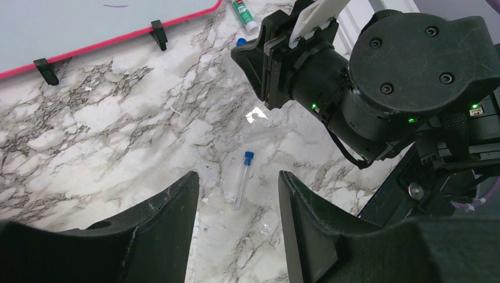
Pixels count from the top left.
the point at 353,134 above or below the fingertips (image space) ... above
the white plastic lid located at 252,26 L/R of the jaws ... right
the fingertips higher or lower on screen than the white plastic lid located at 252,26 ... lower
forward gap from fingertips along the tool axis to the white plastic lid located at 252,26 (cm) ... 34.3
